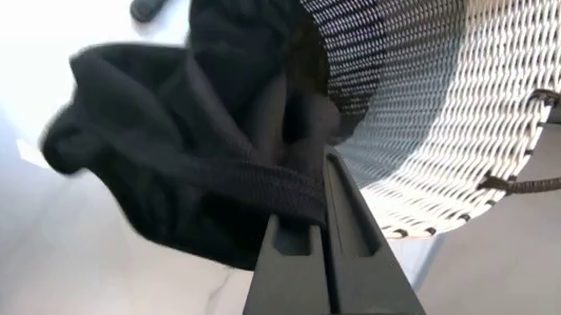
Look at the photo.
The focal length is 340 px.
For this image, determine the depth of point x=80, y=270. 22.3 in
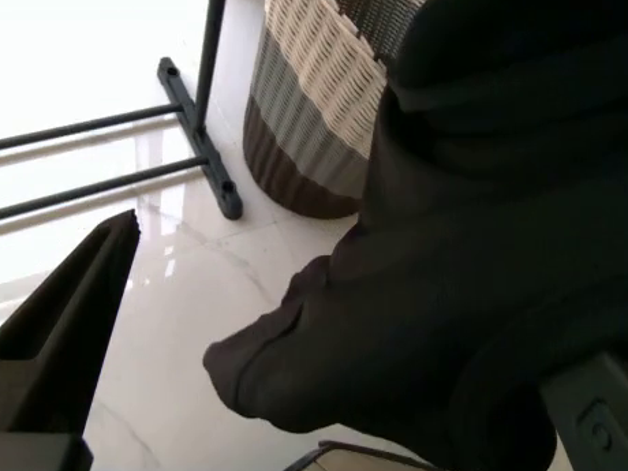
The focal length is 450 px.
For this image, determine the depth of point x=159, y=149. 33.2 in
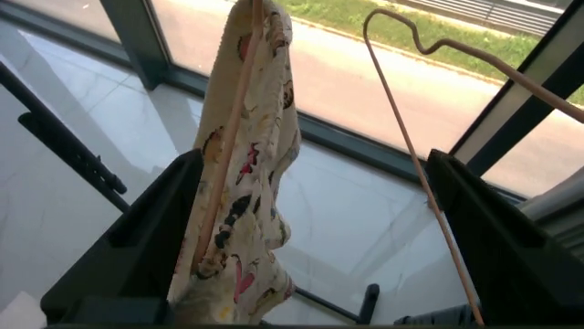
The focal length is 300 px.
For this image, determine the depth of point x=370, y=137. 48.3 in
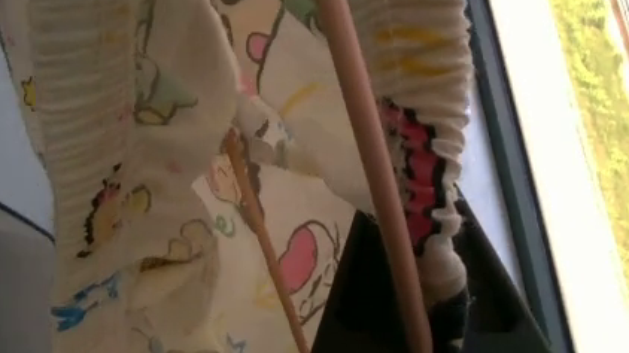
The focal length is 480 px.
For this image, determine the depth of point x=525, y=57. 50.5 in
